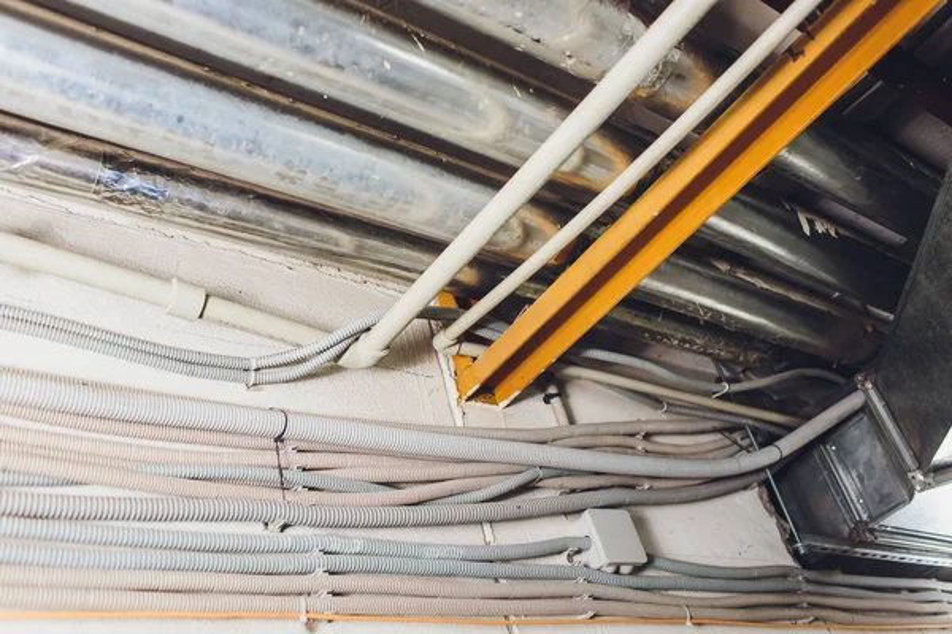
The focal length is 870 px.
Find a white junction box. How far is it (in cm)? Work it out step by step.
Location: (611, 541)
Edges: (586, 511), (635, 568)
Size in the image = sqrt((635 - 586)**2 + (568 - 511)**2) = 75 px
Physical size ~ 10.0 cm
Depth = focal length * physical size / size in the image = 870 * 10.0 / 75 = 116.0 cm
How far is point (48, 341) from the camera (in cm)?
95.0
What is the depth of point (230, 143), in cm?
92.5
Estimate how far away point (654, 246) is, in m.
1.080
